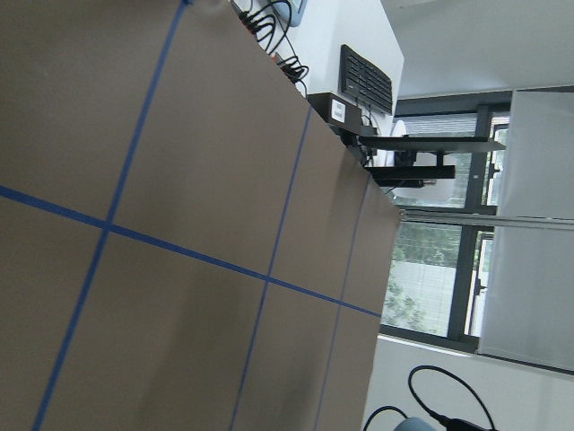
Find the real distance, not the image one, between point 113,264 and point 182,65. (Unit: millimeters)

294 millimeters

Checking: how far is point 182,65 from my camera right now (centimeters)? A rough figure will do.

59 centimeters

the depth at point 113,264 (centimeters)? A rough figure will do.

53 centimeters

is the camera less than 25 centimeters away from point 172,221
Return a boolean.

false

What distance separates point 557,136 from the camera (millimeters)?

2576 millimeters

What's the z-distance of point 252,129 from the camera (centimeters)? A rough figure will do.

73 centimeters

